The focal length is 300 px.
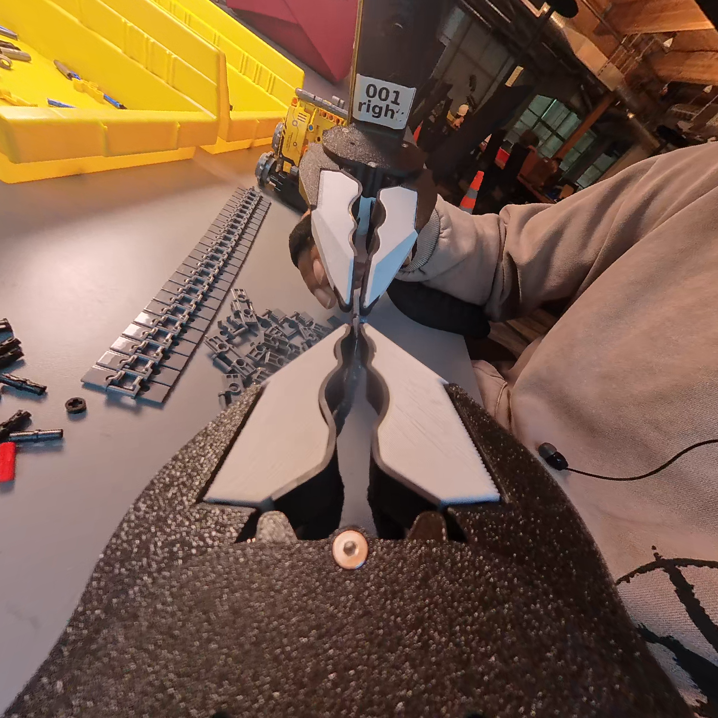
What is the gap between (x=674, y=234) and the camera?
243mm

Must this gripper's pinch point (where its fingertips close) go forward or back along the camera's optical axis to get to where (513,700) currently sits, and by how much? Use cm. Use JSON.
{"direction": "back", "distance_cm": 11.5}

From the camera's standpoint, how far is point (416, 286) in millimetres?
379

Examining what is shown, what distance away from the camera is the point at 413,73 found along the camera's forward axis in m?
0.186

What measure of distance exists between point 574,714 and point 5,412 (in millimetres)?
210

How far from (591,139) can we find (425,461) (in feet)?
23.298

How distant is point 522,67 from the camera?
4.448m

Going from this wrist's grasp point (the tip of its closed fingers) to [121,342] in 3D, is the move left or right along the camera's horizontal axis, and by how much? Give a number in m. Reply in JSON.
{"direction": "left", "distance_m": 0.139}

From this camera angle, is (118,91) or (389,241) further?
(118,91)

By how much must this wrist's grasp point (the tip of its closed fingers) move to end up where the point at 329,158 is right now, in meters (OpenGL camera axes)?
(-0.020, 0.119, -0.048)

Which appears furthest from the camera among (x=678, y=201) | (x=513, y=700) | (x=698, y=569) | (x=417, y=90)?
(x=678, y=201)

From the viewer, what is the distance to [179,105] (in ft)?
1.043

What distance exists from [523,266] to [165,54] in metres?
0.437

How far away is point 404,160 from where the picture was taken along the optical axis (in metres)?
0.208

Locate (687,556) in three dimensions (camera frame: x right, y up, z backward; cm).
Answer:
(17.9, -10.7, -16.4)

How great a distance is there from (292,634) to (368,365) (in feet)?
0.300

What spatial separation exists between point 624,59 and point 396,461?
279.80 inches

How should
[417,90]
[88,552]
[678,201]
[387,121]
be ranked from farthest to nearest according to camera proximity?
[678,201] → [387,121] → [417,90] → [88,552]

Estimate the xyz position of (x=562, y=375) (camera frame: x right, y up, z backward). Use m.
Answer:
(0.183, -0.015, -0.270)

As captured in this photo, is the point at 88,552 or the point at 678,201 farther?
the point at 678,201

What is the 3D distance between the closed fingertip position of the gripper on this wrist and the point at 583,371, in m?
0.218

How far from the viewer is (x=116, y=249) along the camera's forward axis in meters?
0.218

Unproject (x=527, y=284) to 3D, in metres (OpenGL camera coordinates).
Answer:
(0.212, 0.094, -0.378)

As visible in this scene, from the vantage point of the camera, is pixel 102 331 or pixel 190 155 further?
pixel 190 155

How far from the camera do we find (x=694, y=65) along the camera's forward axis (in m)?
3.853

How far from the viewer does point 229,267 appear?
262mm

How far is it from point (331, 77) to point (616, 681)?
110.3cm
